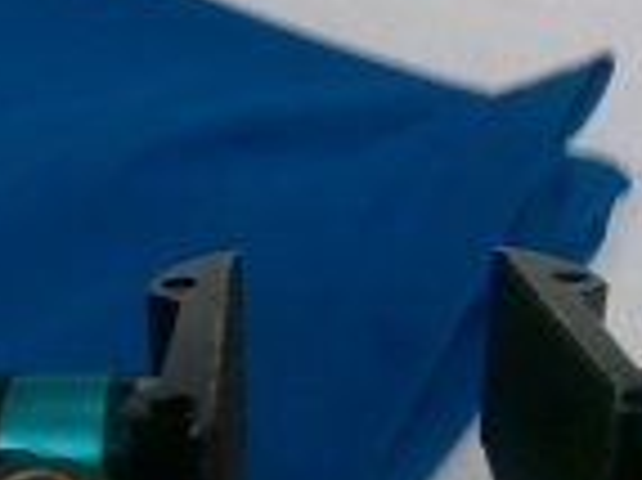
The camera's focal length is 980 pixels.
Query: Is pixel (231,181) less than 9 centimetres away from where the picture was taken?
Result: No
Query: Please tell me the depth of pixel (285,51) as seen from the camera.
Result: Approximately 21.2 centimetres.
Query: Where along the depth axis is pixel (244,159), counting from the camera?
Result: That's 19.7 centimetres.
